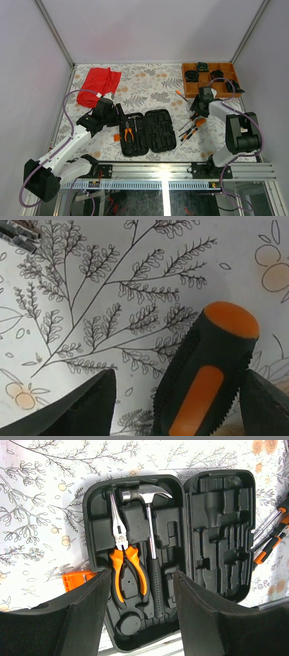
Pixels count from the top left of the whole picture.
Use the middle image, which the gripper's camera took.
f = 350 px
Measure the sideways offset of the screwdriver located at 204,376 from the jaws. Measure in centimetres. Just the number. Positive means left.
-1.0
